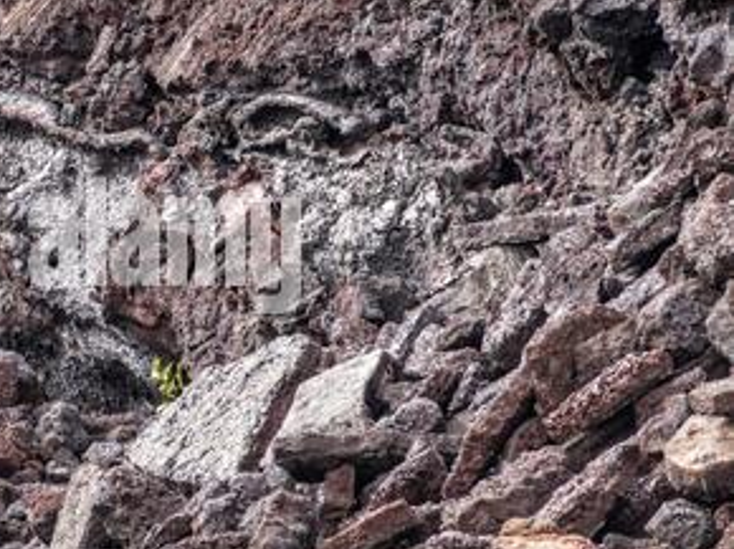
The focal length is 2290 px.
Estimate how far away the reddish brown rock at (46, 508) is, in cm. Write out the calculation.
Endpoints: (45, 483), (45, 541)
Real size ≈ 31.8 cm
Size in pixels = 541 − 483 = 58 px
Depth = focal length × real size / size in pixels = 2290 × 31.8 / 58 = 1255.6 cm
